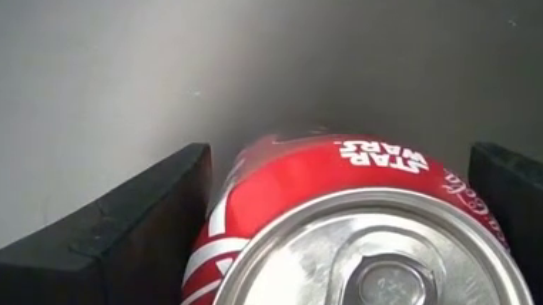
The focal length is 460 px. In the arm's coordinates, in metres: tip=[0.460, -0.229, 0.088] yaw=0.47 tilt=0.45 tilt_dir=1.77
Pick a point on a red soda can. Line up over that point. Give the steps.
Red soda can: at (354, 240)
Spot straight below the gripper: (341, 167)
Offset right in the image ≈ -0.006 m, ignoring height (the point only appears right of the landing spot because of the viewpoint)
Offset up in the image ≈ -0.007 m
Image right, in the arm's axes = (cos(yaw), sin(yaw)) = (cos(0.47), sin(0.47)) = (0.892, 0.453)
Image up, in the arm's axes = (-sin(yaw), cos(yaw)) = (-0.453, 0.892)
Move = offset right × image right + offset up × image up = -0.006 × (0.892, 0.453) + (-0.007) × (-0.453, 0.892) = (-0.002, -0.009) m
New position = tip + move = (0.460, -0.229) + (-0.002, -0.009) = (0.458, -0.238) m
Distance to move = √((-0.002)² + (-0.009)²) = 0.009 m
Already lined up (within 0.02 m)? 0.009 < 0.02, so yes
